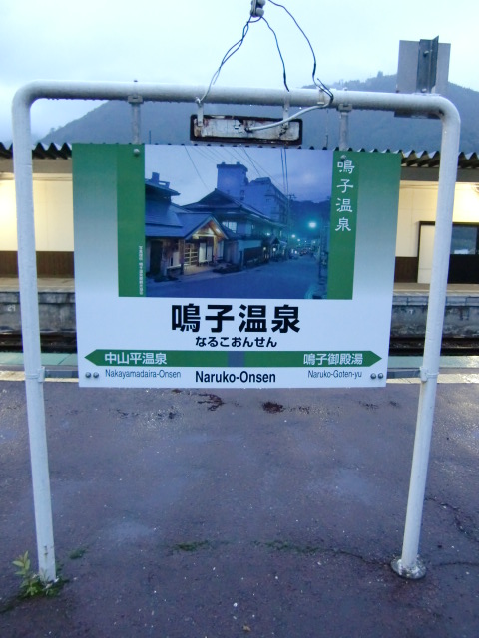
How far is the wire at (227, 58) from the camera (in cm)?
179.1
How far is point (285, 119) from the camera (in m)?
1.80
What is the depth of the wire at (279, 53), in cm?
179.8
